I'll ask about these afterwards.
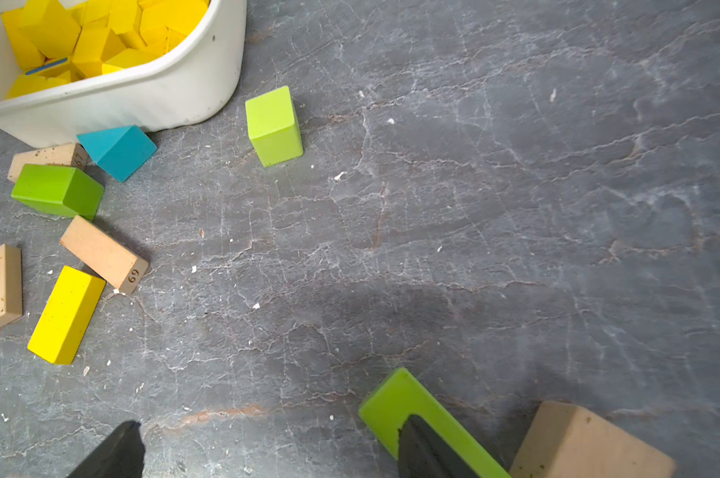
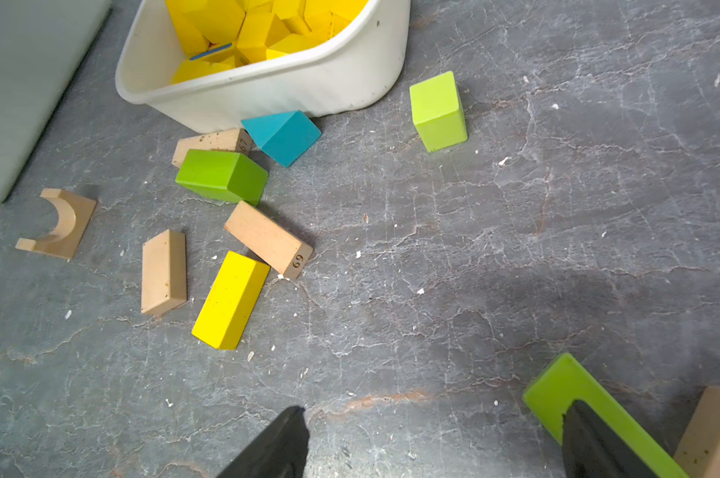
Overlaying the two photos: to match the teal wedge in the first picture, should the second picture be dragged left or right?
left
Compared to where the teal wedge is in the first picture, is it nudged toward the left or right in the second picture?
right
